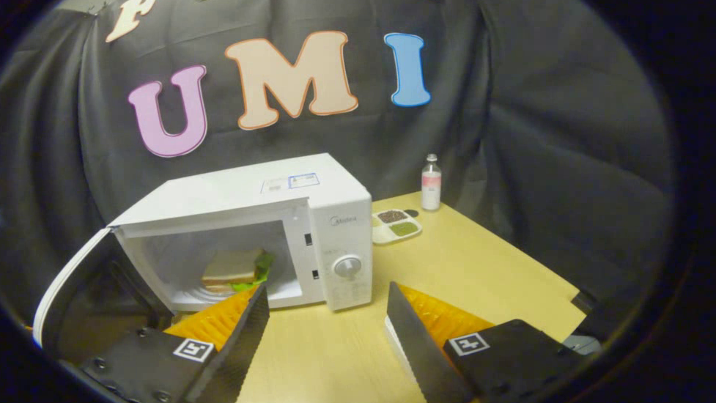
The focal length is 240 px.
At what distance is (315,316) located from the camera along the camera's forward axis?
0.38 m

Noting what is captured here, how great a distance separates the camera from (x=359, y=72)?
0.62m

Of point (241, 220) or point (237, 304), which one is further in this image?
point (241, 220)

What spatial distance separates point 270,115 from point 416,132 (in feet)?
1.62

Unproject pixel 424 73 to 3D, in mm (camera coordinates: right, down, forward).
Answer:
(253, -496, 684)

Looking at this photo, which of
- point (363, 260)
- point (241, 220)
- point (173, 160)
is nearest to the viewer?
point (241, 220)

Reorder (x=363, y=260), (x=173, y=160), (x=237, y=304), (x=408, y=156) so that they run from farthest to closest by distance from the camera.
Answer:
(x=408, y=156)
(x=173, y=160)
(x=363, y=260)
(x=237, y=304)

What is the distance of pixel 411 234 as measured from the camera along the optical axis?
0.61 metres

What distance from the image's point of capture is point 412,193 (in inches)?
34.32

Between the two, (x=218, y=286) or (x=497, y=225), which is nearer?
(x=218, y=286)

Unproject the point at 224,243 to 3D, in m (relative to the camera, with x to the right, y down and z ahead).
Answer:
(-0.325, 0.123, 0.504)

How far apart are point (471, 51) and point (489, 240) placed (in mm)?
805

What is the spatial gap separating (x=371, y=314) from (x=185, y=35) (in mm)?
971

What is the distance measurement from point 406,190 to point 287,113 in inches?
20.21

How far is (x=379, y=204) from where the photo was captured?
31.93 inches

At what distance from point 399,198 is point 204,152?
0.68 metres

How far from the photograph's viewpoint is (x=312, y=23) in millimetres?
508

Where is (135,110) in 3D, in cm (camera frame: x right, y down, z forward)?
(-72.0, -34.3, 44.5)

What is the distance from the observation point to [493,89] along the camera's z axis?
2.482 feet

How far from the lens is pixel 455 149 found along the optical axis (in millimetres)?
861

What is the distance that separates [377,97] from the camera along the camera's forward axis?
679 millimetres

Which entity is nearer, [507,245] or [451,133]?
[507,245]

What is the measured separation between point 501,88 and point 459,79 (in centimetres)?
20.9
